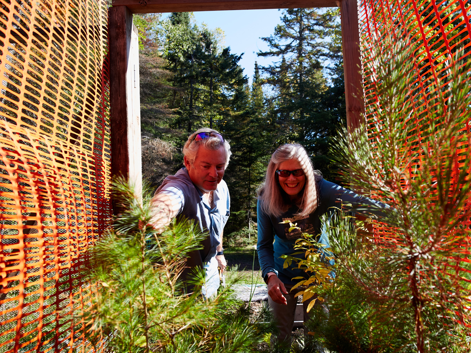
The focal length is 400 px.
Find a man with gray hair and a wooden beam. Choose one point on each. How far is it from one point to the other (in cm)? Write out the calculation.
Man with gray hair: at (199, 200), depth ≈ 211.4 cm
Wooden beam: at (125, 97), depth ≈ 197.9 cm
Difference in the image plane ≈ 61.6 cm
Depth difference = 211.4 - 197.9 = 13.5 cm
Total distance = √(difference in the image plane² + depth difference²) = √(61.6² + 13.5²) = 63.1 cm
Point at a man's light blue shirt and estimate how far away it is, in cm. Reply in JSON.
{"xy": [201, 217], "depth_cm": 209.0}
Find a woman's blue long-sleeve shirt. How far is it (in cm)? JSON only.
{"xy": [305, 224], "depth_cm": 223.6}
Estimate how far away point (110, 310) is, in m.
0.950
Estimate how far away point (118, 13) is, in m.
2.015
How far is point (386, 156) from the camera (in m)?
0.854
